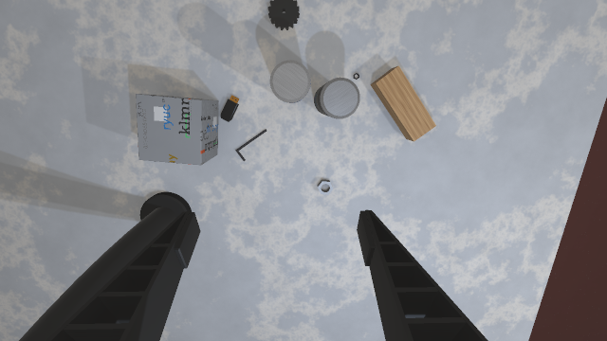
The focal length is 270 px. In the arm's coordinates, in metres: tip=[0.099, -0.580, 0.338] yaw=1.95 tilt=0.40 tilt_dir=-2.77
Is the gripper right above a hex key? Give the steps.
Hex key: pixel (248, 142)
Spot straight below the gripper: (291, 135)
Offset right in the image: about -0.077 m
Offset up in the image: about -0.012 m
Image right, in the arm's axes = (cos(yaw), sin(yaw)) = (cos(1.95), sin(1.95)) = (-0.370, 0.929)
Image up, in the arm's axes = (-sin(yaw), cos(yaw)) = (-0.929, -0.370)
Move = offset right * image right + offset up * image up = -0.077 * (-0.370, 0.929) + (-0.012) * (-0.929, -0.370) = (0.040, -0.067) m
New position = tip + move = (0.099, -0.580) + (0.040, -0.067) = (0.139, -0.647) m
Length of the move = sqrt(0.040^2 + (-0.067)^2) = 0.078 m
Lined up (within 0.02 m)? 0.078 >= 0.02, so no
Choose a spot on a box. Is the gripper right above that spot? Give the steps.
Box: pixel (176, 129)
Spot straight below the gripper: (291, 135)
Offset right in the image: about -0.166 m
Offset up in the image: about 0.020 m
Image right, in the arm's axes = (cos(yaw), sin(yaw)) = (cos(1.95), sin(1.95)) = (-0.370, 0.929)
Image up, in the arm's axes = (-sin(yaw), cos(yaw)) = (-0.929, -0.370)
Move = offset right * image right + offset up * image up = -0.166 * (-0.370, 0.929) + 0.020 * (-0.929, -0.370) = (0.043, -0.162) m
New position = tip + move = (0.099, -0.580) + (0.043, -0.162) = (0.142, -0.742) m
Length of the move = sqrt(0.043^2 + (-0.162)^2) = 0.168 m
Lined up (within 0.02 m)? 0.168 >= 0.02, so no
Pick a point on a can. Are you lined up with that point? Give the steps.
Can: pixel (290, 81)
Spot straight below the gripper: (291, 135)
Offset right in the image: about 0.002 m
Offset up in the image: about 0.083 m
Image right, in the arm's axes = (cos(yaw), sin(yaw)) = (cos(1.95), sin(1.95)) = (-0.370, 0.929)
Image up, in the arm's axes = (-sin(yaw), cos(yaw)) = (-0.929, -0.370)
Move = offset right * image right + offset up * image up = 0.002 * (-0.370, 0.929) + 0.083 * (-0.929, -0.370) = (-0.078, -0.029) m
New position = tip + move = (0.099, -0.580) + (-0.078, -0.029) = (0.021, -0.609) m
Length of the move = sqrt((-0.078)^2 + (-0.029)^2) = 0.083 m
Lined up (within 0.02 m)? 0.083 >= 0.02, so no
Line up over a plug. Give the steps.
Plug: pixel (229, 108)
Spot straight below the gripper: (291, 135)
Offset right in the image: about -0.106 m
Offset up in the image: about 0.049 m
Image right, in the arm's axes = (cos(yaw), sin(yaw)) = (cos(1.95), sin(1.95)) = (-0.370, 0.929)
Image up, in the arm's axes = (-sin(yaw), cos(yaw)) = (-0.929, -0.370)
Move = offset right * image right + offset up * image up = -0.106 * (-0.370, 0.929) + 0.049 * (-0.929, -0.370) = (-0.006, -0.117) m
New position = tip + move = (0.099, -0.580) + (-0.006, -0.117) = (0.093, -0.697) m
Length of the move = sqrt((-0.006)^2 + (-0.117)^2) = 0.117 m
Lined up before the move (within 0.02 m)? 0.117 >= 0.02, so no
